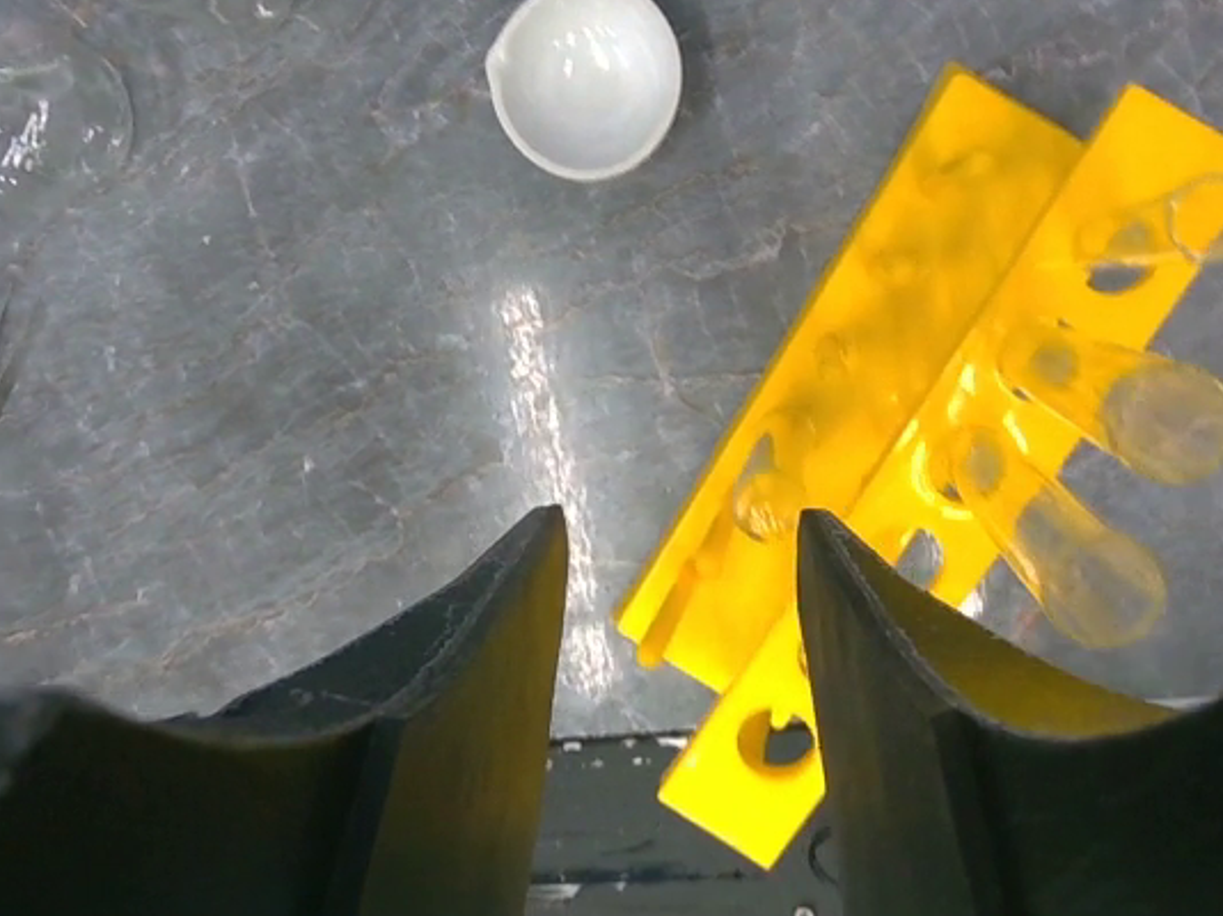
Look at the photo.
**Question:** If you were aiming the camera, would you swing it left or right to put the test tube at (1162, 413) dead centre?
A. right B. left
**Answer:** A.

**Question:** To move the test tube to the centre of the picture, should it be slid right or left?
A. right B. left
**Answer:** B.

